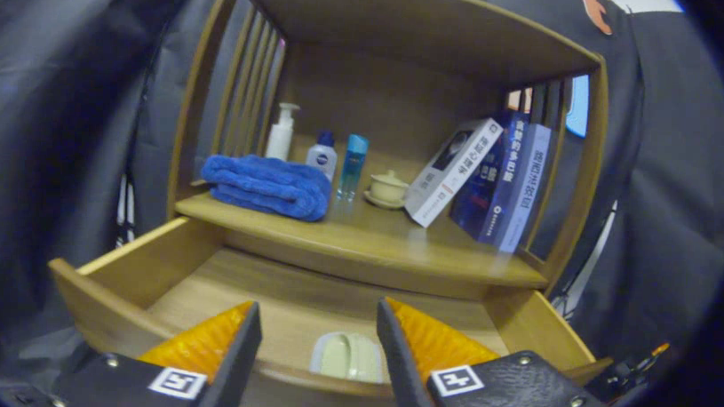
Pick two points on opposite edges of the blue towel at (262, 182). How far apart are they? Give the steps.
True size ~ 17.6 cm
Opposite edges: (203, 170), (328, 197)
Apparent size = sqrt((328 - 203)**2 + (197 - 170)**2) = 128 px
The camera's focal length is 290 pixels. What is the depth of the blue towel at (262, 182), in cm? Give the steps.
Distance from the camera = focal length * true size / apparent size = 290 * 17.6 / 128 = 39.9 cm
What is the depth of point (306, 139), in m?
0.653
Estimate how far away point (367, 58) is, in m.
0.600
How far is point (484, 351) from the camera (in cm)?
8.2
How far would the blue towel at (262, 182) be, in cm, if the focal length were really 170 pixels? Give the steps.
Distance from the camera = focal length * true size / apparent size = 170 * 17.6 / 128 = 23.4 cm
